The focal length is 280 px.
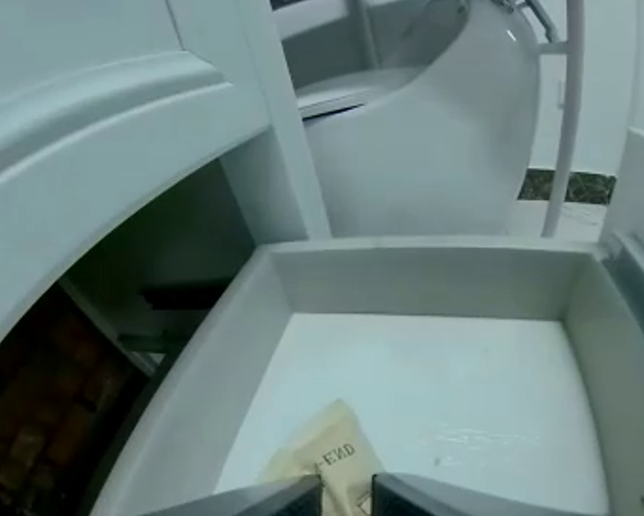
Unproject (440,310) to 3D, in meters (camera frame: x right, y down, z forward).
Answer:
(0.085, 0.035, 0.191)

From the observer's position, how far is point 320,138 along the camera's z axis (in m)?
0.478

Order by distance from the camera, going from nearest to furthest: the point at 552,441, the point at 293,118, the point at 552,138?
the point at 552,441 < the point at 293,118 < the point at 552,138

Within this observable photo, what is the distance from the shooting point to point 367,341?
18.7cm

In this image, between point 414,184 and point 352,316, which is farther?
point 414,184

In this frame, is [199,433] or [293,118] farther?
[293,118]

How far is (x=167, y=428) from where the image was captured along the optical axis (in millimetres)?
118

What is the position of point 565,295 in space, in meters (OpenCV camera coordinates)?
(0.169, 0.018, 0.160)

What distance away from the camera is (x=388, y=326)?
0.638 ft

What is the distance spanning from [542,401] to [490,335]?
5.6cm

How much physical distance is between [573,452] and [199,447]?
0.686 ft

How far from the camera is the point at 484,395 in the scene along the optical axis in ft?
0.453

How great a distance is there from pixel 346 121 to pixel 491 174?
306 mm

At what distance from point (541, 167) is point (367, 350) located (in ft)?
3.816

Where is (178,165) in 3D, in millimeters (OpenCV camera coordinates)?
(-56, -39, 109)

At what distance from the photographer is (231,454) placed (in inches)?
5.44

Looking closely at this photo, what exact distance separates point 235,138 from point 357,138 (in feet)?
1.223

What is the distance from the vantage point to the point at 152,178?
3.83 inches

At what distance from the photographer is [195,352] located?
145mm

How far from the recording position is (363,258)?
0.190m

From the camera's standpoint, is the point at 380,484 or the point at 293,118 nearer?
the point at 380,484

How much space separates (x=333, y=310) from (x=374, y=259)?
5.3 centimetres

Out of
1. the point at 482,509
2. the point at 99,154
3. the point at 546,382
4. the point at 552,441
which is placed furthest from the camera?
the point at 546,382
